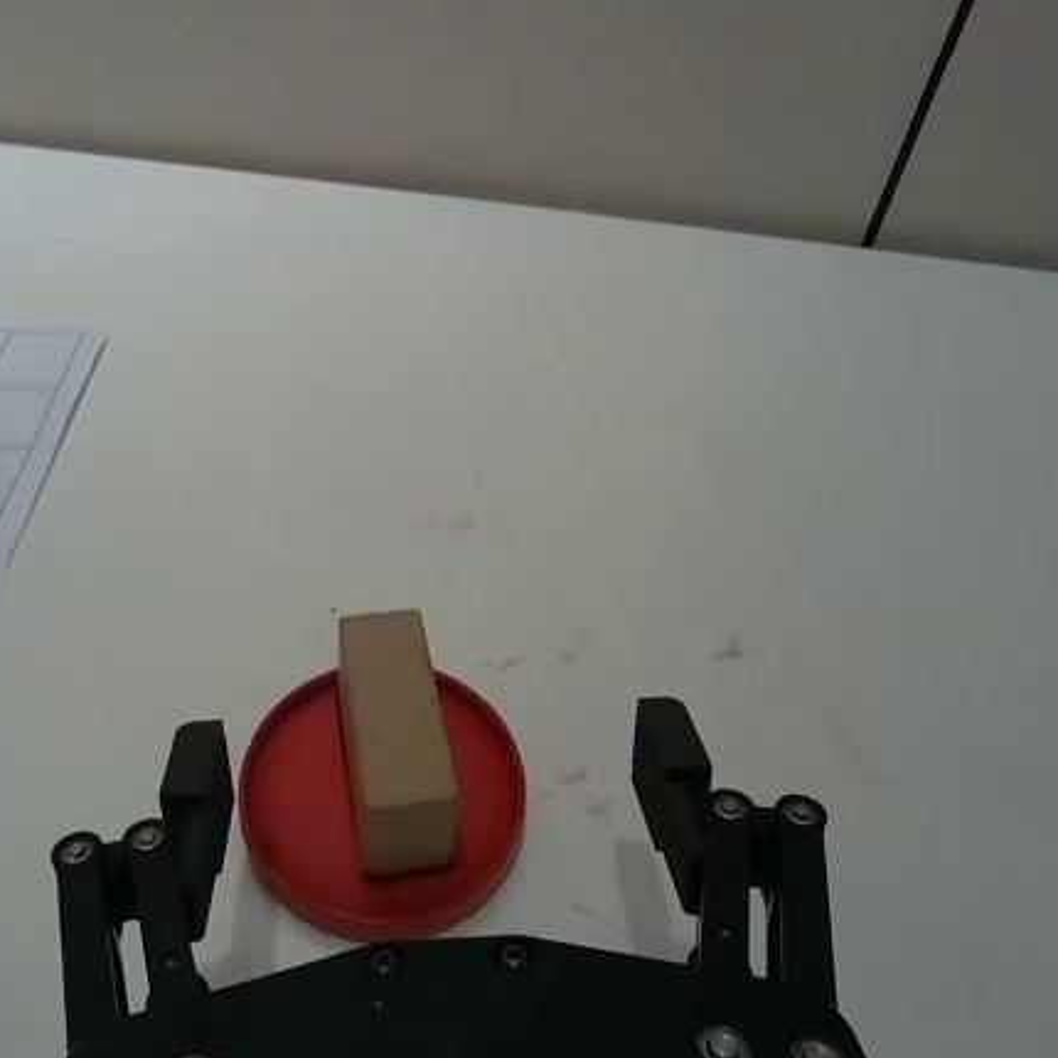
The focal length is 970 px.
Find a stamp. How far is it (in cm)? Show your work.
Location: (389, 731)
Edge pixels: (381, 613), (414, 872)
Size in the image = sqrt((414 - 381)^2 + (872 - 613)^2) = 261 px
Real size: about 6.2 cm
Distance = focal length * real size / size in the image = 970 * 6.2 / 261 = 23.0 cm
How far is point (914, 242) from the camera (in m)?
0.41
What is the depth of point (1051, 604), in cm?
30.3
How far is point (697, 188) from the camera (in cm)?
40.5
